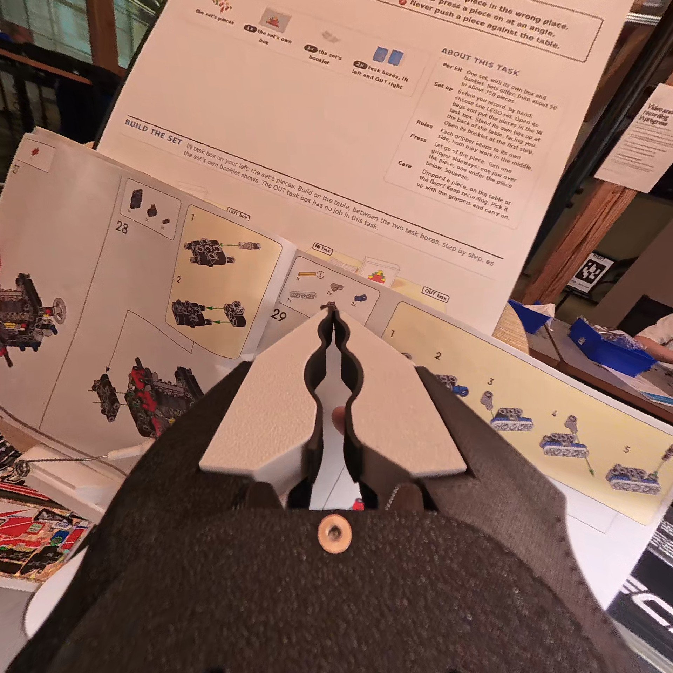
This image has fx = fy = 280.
Question: Please give distance of the large task sheet at <327, 126> from the booklet page at <509, 418>.
1: 16.3 inches
2: 32.6 inches
3: 8.1 inches
4: 65.4 inches
Answer: 3

Question: Please give distance of the spot at <478, 253> from the spot at <513, 212>.
1: 1.2 inches
2: 7.4 inches
3: 2.2 inches
4: 4.0 inches
Answer: 1

Question: Please give distance of the spot at <488, 74> from the spot at <298, 98>.
1: 4.6 inches
2: 2.9 inches
Answer: 1

Question: Please give distance of the spot at <604, 367> from the spot at <672, 14>.
1: 27.4 inches
2: 68.8 inches
3: 17.3 inches
4: 43.4 inches
Answer: 4

